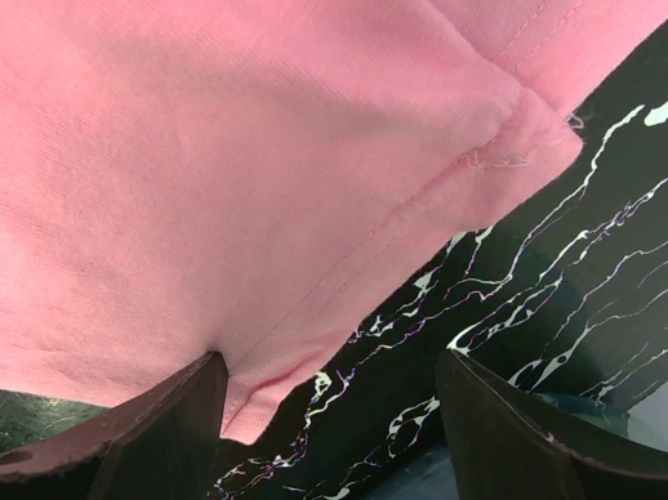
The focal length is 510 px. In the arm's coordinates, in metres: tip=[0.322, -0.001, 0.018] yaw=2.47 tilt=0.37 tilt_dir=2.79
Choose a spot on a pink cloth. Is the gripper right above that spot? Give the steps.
Pink cloth: pixel (169, 170)
Spot straight below the gripper: (316, 339)
Offset right in the image ~ -0.031 m
Offset up in the image ~ 0.063 m
Image right, in the arm's axes = (cos(yaw), sin(yaw)) = (cos(2.47), sin(2.47)) = (-0.783, 0.622)
Image up, in the arm's axes = (-sin(yaw), cos(yaw)) = (-0.622, -0.783)
Move = offset right * image right + offset up * image up = -0.031 * (-0.783, 0.622) + 0.063 * (-0.622, -0.783) = (-0.015, -0.069) m
Goal = tip + move = (0.322, -0.001) + (-0.015, -0.069) = (0.307, -0.070) m
Length of the move = sqrt((-0.015)**2 + (-0.069)**2) = 0.071 m
Lined up (within 0.02 m)? 0.071 >= 0.02, so no
